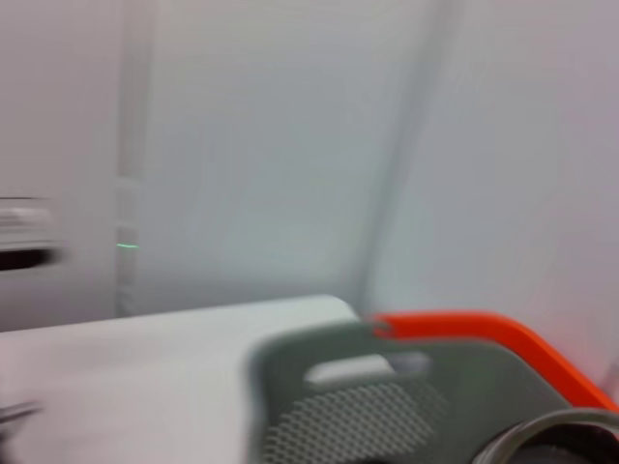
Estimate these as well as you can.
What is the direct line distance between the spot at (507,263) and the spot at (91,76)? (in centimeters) around 48.2 cm
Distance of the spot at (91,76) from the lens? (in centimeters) around 62.3 cm
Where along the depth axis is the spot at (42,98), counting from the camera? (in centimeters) around 61.9 cm
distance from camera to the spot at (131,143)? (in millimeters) around 673 mm
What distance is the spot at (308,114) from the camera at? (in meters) around 0.710 m
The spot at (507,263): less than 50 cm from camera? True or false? false
